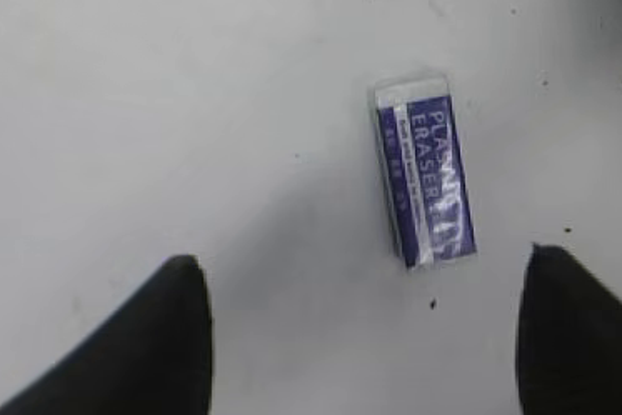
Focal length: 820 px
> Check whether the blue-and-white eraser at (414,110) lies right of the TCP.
yep
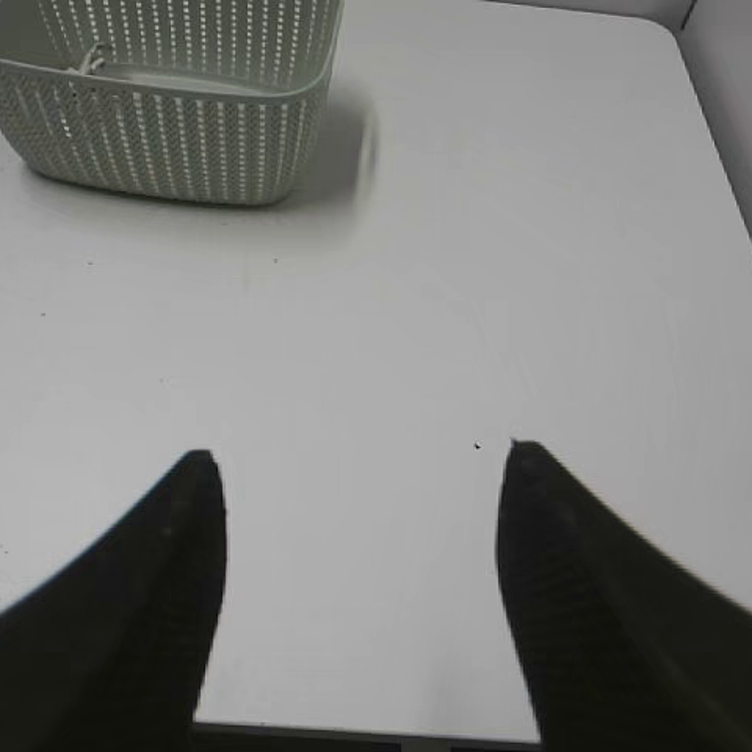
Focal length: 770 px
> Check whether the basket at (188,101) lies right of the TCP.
nope
